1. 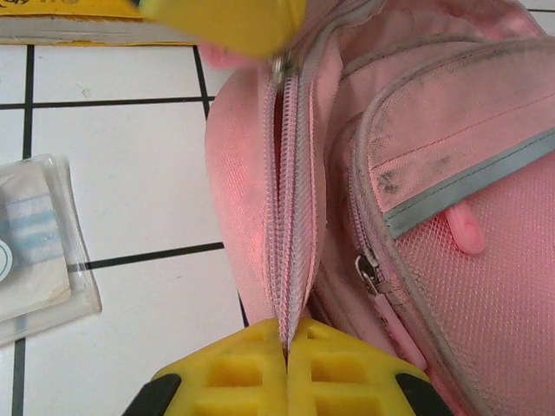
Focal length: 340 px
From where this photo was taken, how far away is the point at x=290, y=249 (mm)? 90 millimeters.
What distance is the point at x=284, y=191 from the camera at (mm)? 97 millimeters.
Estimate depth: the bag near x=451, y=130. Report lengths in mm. 147 millimeters.
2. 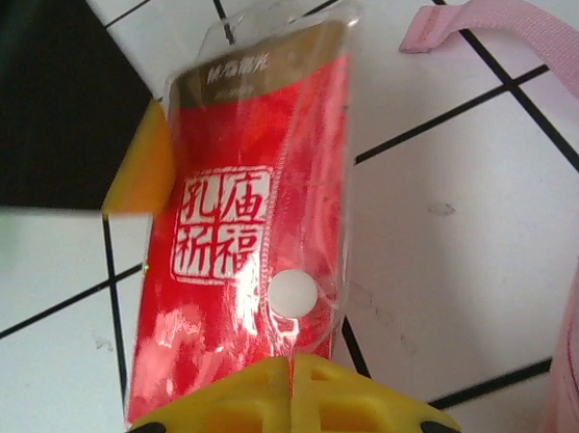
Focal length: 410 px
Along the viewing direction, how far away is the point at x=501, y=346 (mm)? 134 millimeters.
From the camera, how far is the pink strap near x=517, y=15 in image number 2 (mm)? 182 millimeters.
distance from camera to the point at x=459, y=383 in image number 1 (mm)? 112 millimeters.
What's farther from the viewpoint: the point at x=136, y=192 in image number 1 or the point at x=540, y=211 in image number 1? The point at x=136, y=192 in image number 1.
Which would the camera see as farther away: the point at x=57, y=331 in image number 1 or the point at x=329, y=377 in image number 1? The point at x=57, y=331 in image number 1.
